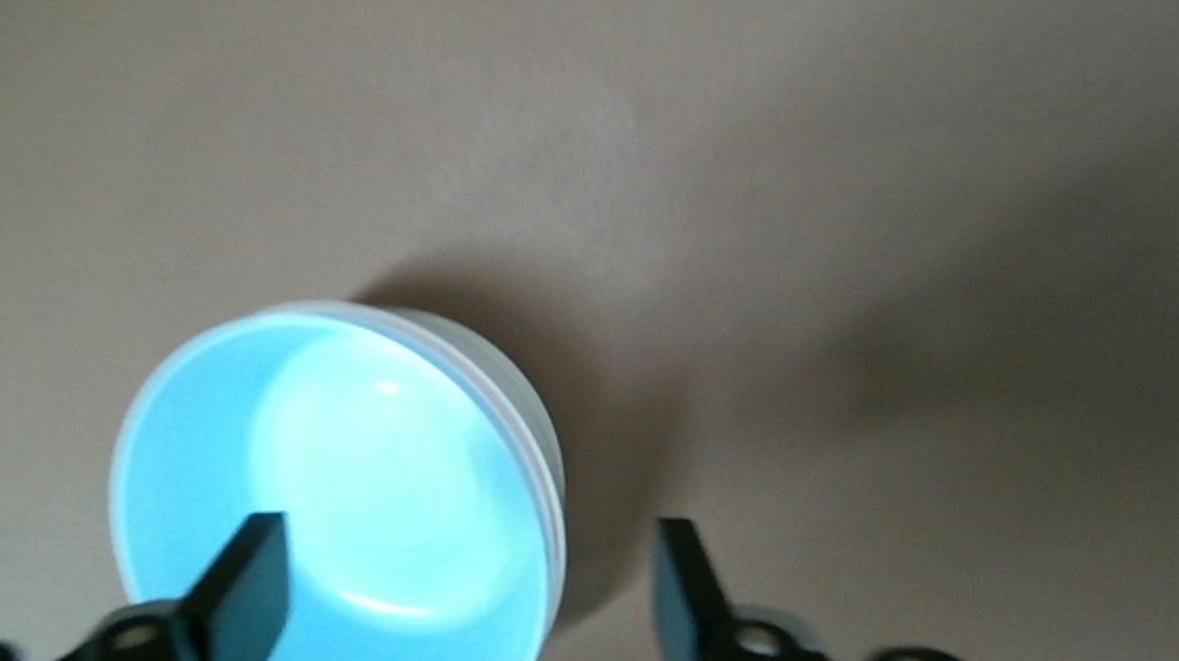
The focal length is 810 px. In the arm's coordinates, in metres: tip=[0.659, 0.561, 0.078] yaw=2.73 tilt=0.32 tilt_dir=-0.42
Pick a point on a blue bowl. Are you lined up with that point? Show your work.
Blue bowl: at (347, 553)
Spot straight below the gripper: (528, 484)
Offset right in the picture ≈ -0.065 m
Offset up in the picture ≈ -0.039 m
Picture right, in the arm's axes = (cos(yaw), sin(yaw)) = (cos(2.73), sin(2.73)) = (-0.916, 0.400)
Picture up, in the arm's axes = (-sin(yaw), cos(yaw)) = (-0.400, -0.916)
Move = offset right × picture right + offset up × picture up = -0.065 × (-0.916, 0.400) + (-0.039) × (-0.400, -0.916) = (0.075, 0.010) m
Goal = tip + move = (0.659, 0.561) + (0.075, 0.010) = (0.734, 0.571) m
Length of the move = √(0.075² + 0.010²) = 0.076 m
Lined up (within 0.02 m)? 0.076 ≥ 0.02, so no
